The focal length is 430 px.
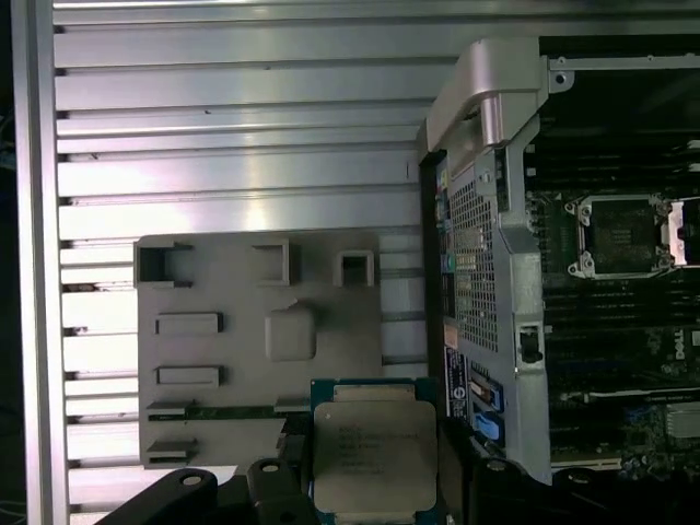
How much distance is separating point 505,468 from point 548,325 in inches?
12.03

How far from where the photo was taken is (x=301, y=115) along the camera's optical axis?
0.401 metres

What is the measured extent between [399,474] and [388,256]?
0.885ft

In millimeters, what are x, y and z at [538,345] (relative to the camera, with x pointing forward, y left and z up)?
(232, -102, -42)

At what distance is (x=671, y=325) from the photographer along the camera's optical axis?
387 mm

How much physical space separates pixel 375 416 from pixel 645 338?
1.165 ft

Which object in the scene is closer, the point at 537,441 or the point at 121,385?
the point at 537,441

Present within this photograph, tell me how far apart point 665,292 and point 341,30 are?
0.383m

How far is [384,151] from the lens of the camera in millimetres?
402

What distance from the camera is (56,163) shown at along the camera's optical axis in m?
0.394

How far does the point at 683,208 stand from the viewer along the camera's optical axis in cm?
38.7

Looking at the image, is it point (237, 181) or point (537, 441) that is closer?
point (537, 441)

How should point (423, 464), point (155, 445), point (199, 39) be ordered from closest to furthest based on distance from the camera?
point (423, 464)
point (155, 445)
point (199, 39)

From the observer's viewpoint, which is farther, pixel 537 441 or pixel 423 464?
pixel 537 441

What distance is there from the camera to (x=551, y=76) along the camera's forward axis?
237 mm

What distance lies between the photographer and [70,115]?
39.5 cm

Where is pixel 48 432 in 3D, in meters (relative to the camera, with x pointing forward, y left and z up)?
(0.389, 0.274, -0.150)

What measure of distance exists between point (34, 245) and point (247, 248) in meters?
0.195

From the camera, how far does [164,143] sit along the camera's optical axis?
0.396 metres

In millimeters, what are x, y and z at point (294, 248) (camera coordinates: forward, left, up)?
(391, 50, 17)

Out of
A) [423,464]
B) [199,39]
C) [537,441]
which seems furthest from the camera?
[199,39]

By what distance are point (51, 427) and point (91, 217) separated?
19.3 centimetres

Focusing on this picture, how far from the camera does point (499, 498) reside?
0.097 m
